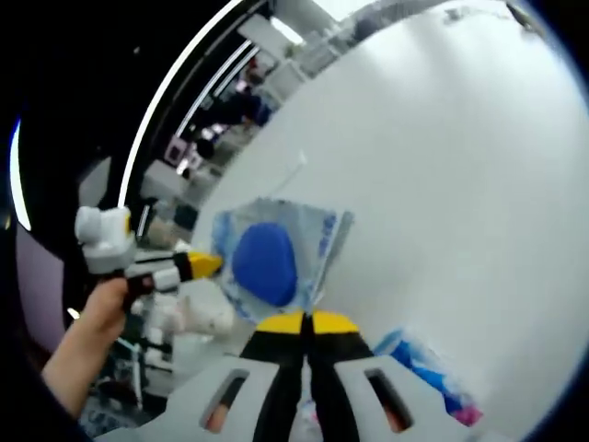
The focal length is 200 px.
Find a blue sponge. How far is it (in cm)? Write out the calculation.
Position in the image: (264, 267)
Edge pixels: (264, 223), (264, 300)
Span in the image = 300 - 223 = 77 px
Actual span ≈ 7.2 cm
Distance = focal length × actual span / span in the image = 200 × 7.2 / 77 = 18.7 cm
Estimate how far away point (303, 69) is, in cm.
224.6
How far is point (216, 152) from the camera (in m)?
2.051
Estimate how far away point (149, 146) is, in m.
3.427
